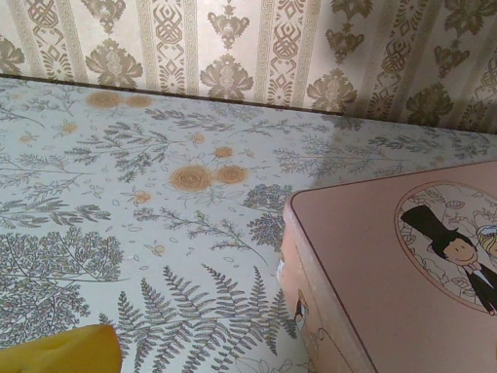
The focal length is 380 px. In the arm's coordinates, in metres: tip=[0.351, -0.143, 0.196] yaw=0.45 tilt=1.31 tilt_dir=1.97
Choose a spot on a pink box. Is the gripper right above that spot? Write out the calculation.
Pink box: pixel (400, 298)
Spot straight below the gripper: below the image
Gap right in the image ≈ 0.072 m
Gap up in the image ≈ 0.081 m
Image right, in the arm's axes = (cos(yaw), sin(yaw)) = (cos(0.45), sin(0.45)) = (0.900, 0.435)
Image up, in the arm's axes = (-sin(yaw), cos(yaw)) = (-0.435, 0.900)
Move = gap right * image right + gap up * image up = 0.072 * (0.900, 0.435) + 0.081 * (-0.435, 0.900) = (0.030, 0.104) m
Target = tip + move = (0.351, -0.143) + (0.030, 0.104) = (0.381, -0.039) m
Length of the move = sqrt(0.030^2 + 0.104^2) = 0.108 m
Lined up (within 0.02 m)? 0.108 >= 0.02, so no
